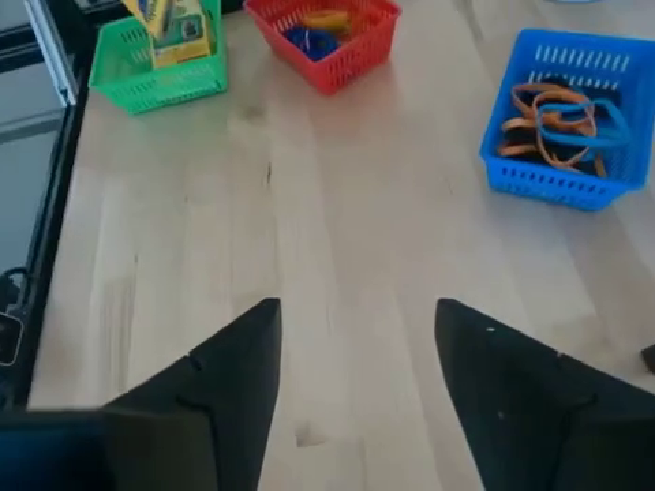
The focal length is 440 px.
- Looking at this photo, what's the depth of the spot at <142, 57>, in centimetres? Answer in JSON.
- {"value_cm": 55}
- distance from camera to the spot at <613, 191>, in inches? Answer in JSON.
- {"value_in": 13}
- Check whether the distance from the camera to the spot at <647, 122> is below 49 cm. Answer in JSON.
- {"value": true}
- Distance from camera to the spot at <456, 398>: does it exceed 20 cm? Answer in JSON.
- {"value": false}
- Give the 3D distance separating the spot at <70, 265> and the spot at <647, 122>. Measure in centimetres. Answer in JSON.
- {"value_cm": 52}
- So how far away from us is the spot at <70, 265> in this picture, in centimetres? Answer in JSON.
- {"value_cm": 44}
